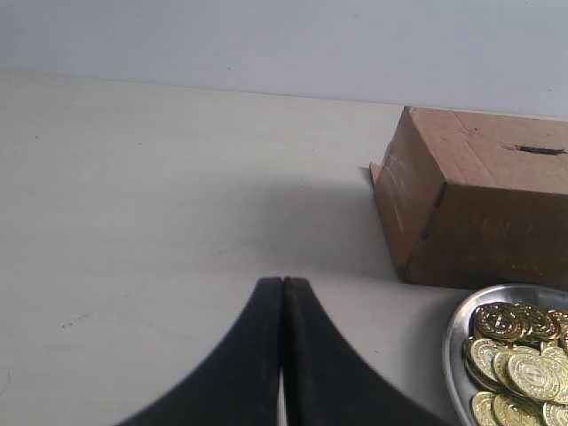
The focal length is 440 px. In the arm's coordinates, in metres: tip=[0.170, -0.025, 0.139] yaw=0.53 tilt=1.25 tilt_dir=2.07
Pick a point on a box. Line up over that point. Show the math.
Box: at (479, 214)
Spot straight below the gripper: below the picture
Error right in the picture: about 0.153 m
Error up in the picture: about 0.169 m
Picture right, in the arm's axes = (cos(yaw), sin(yaw)) = (cos(0.53), sin(0.53)) = (0.863, 0.506)
Picture up, in the arm's axes = (-sin(yaw), cos(yaw)) = (-0.506, 0.863)
Move = error right * picture right + error up * picture up = 0.153 * (0.863, 0.506) + 0.169 * (-0.506, 0.863) = (0.047, 0.223) m
New position = tip + move = (0.170, -0.025) + (0.047, 0.223) = (0.217, 0.198) m
Distance to move = sqrt(0.047^2 + 0.223^2) = 0.228 m
Lined up before the move (within 0.02 m)? 0.228 >= 0.02, so no
